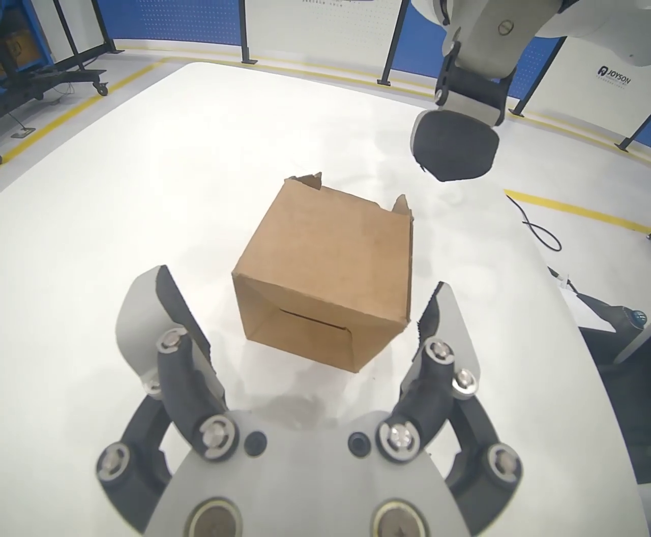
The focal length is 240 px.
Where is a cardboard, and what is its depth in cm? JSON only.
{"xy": [322, 276], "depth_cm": 11.1}
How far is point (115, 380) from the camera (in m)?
0.144
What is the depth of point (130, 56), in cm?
238.1
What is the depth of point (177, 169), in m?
0.273
